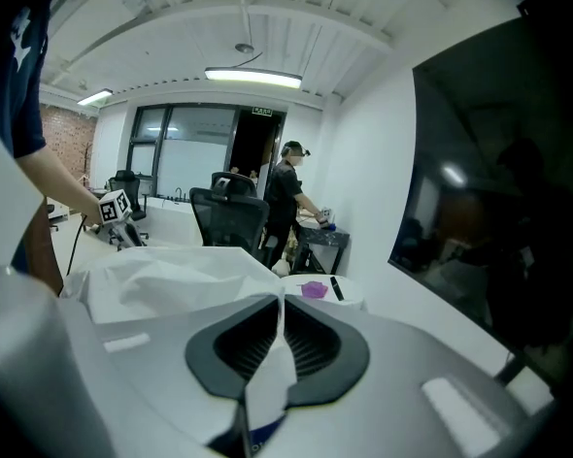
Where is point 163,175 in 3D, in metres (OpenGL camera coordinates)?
(-2.624, 1.138, -2.458)

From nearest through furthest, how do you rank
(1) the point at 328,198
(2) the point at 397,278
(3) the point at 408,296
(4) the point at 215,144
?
(3) the point at 408,296 < (2) the point at 397,278 < (1) the point at 328,198 < (4) the point at 215,144

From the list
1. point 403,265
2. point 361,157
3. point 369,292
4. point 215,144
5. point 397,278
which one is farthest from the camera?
point 215,144

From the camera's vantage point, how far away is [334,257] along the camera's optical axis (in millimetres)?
1520

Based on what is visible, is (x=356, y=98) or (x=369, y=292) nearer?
(x=369, y=292)

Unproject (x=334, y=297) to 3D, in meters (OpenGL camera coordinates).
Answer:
(0.338, -0.482, -0.957)

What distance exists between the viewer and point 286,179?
4.307ft

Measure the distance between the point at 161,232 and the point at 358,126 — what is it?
3.228 m

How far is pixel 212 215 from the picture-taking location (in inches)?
33.31

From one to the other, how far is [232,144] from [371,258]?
2880mm

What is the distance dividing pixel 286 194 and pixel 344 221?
689 millimetres

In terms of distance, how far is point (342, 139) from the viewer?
5.795 feet

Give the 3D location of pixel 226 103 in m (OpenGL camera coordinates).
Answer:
(-1.143, 2.421, -2.160)

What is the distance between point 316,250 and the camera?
6.566ft

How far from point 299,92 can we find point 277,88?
0.394 m

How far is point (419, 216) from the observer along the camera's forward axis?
1.072 ft

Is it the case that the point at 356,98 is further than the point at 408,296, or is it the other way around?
the point at 356,98

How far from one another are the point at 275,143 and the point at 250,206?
7.700ft

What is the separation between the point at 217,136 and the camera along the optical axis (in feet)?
7.892

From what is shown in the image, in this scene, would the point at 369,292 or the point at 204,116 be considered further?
the point at 204,116

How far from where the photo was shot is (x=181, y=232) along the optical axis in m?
2.054

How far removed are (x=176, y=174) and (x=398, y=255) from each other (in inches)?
140.80

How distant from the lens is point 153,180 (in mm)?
2421
